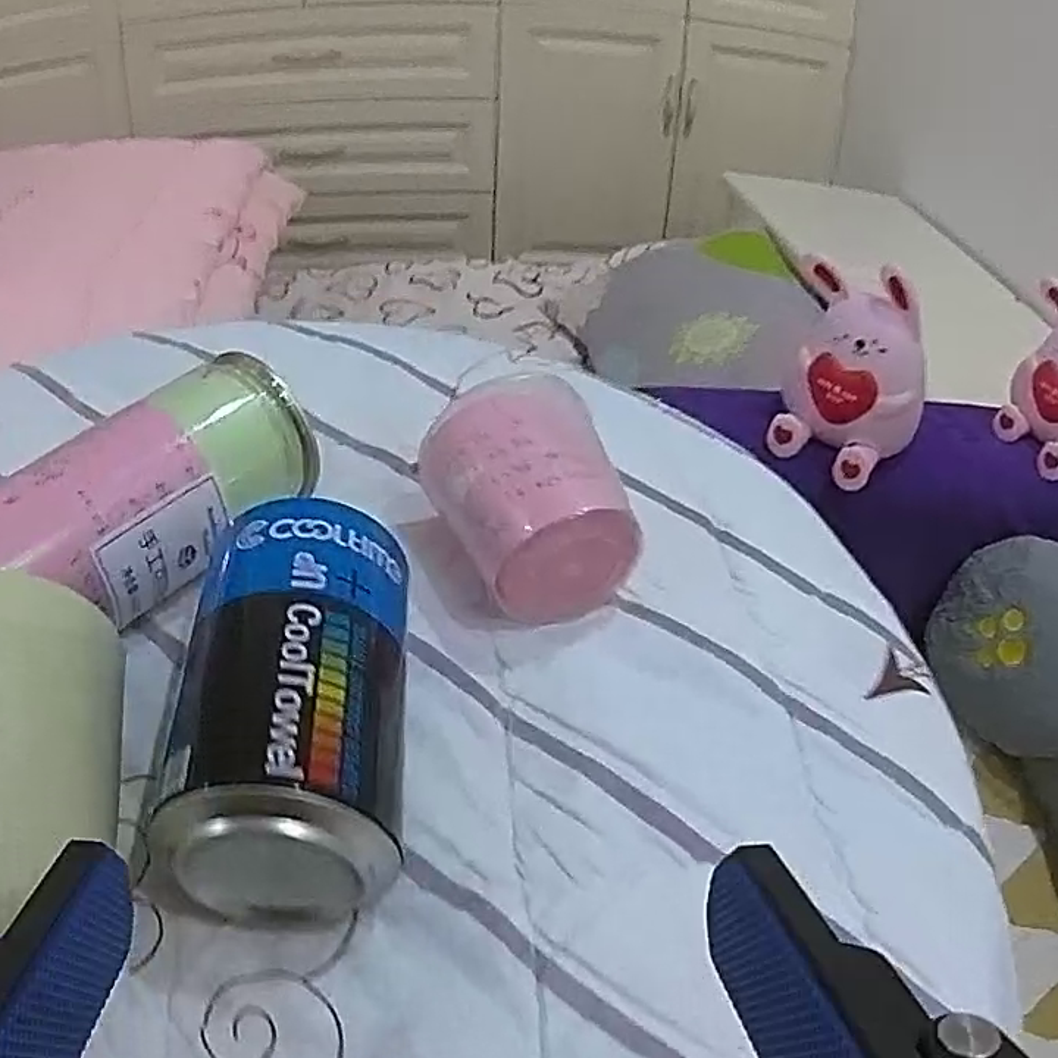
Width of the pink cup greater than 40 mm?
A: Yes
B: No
A
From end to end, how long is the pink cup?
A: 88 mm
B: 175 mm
A
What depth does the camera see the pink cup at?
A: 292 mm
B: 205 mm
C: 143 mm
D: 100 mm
A
